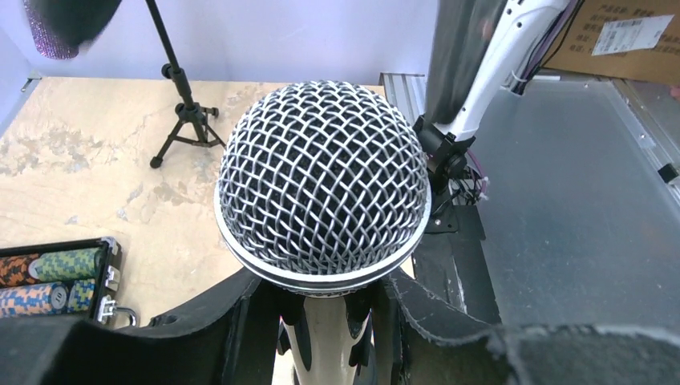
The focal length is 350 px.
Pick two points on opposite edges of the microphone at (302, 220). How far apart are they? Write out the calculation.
Real size: about 4.2 cm
Edges: (218, 181), (398, 266)
Size in pixels = sqrt((398 - 218)^2 + (266 - 181)^2) = 199 px
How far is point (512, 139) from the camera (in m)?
0.68
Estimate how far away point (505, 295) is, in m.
0.50
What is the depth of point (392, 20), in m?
0.68
